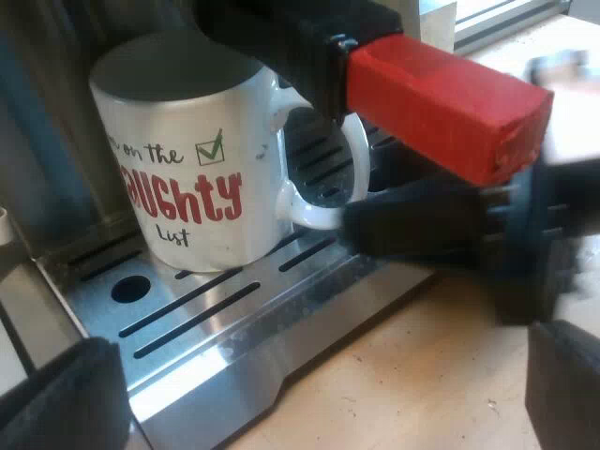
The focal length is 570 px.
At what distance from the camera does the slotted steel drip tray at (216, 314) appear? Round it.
26 centimetres.
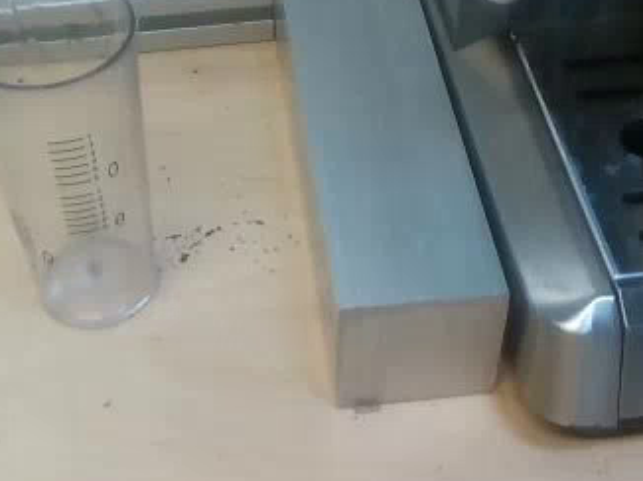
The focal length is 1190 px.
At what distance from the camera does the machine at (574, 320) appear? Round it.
34 centimetres.
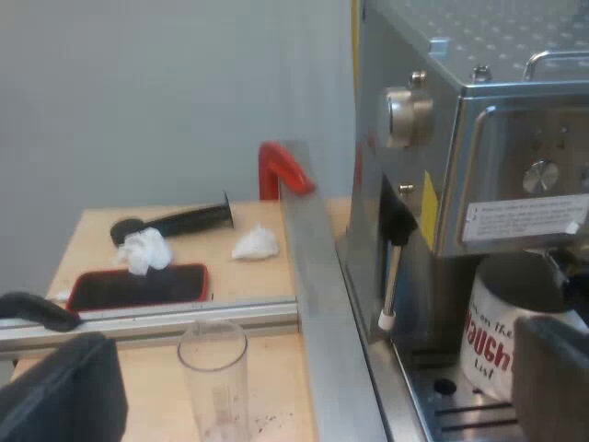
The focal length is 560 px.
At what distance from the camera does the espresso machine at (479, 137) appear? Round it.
27 centimetres.
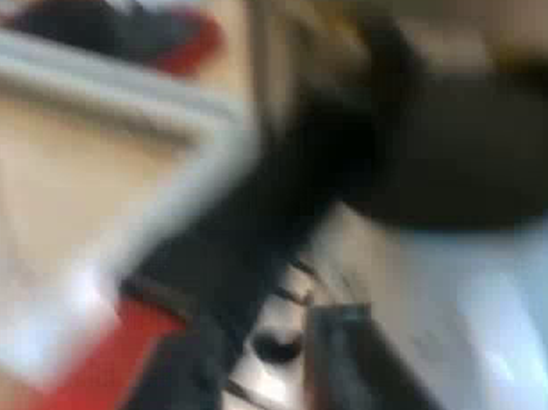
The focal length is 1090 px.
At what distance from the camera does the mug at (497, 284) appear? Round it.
27 centimetres.
